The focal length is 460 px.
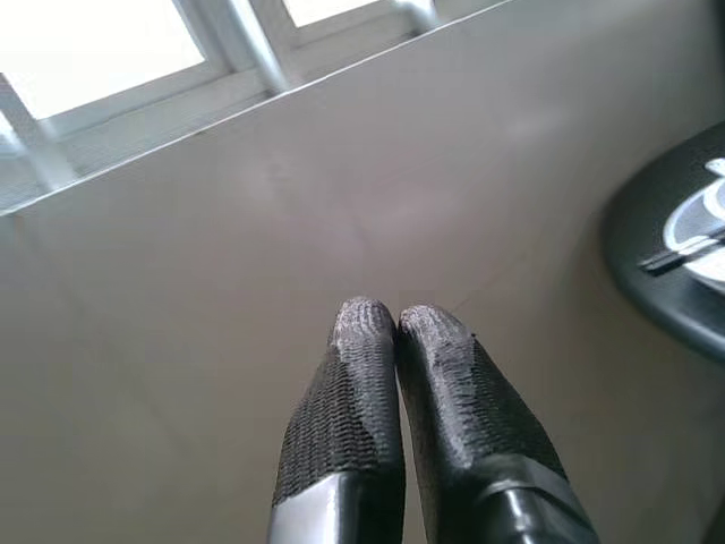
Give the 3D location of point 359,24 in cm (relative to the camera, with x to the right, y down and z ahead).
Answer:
(-0.6, -25.2, 46.7)

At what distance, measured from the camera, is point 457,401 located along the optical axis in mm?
64

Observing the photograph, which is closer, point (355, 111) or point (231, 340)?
point (231, 340)

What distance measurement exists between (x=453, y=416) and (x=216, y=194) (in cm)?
28.2

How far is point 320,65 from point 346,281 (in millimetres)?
222

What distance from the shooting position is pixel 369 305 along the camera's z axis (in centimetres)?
9.2

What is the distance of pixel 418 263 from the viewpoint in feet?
1.356

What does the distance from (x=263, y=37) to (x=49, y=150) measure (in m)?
0.199

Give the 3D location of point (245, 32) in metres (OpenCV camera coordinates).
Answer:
(-0.104, -0.208, 0.399)

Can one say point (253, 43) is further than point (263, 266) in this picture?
Yes

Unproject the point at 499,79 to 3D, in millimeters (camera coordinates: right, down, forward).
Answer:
(134, -192, 461)

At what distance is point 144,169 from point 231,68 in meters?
0.161

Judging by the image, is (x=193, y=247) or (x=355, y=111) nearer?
(x=193, y=247)

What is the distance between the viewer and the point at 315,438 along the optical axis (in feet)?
0.200

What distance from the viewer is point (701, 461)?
0.877 metres

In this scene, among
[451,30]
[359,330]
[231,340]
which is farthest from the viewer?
[451,30]

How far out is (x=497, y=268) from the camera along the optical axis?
47.3cm

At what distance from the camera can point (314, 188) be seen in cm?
35.2

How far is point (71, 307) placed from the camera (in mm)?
268

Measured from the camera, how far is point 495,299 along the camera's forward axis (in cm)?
47.4

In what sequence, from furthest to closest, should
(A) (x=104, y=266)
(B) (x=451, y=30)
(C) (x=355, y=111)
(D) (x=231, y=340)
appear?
(B) (x=451, y=30)
(C) (x=355, y=111)
(D) (x=231, y=340)
(A) (x=104, y=266)

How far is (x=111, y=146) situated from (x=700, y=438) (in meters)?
1.058

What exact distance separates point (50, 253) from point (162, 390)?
10.6cm
